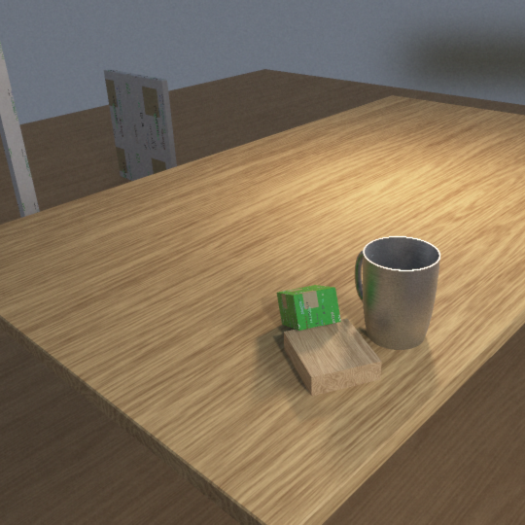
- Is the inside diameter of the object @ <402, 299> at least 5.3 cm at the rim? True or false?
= True.
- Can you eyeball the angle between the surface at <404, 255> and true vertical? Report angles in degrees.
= 1
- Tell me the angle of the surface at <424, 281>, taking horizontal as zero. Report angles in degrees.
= 89
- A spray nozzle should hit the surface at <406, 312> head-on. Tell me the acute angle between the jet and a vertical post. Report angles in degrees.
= 87
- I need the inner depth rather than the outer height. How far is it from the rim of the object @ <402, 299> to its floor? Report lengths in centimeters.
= 11.7
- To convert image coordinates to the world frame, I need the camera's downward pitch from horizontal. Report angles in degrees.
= 28
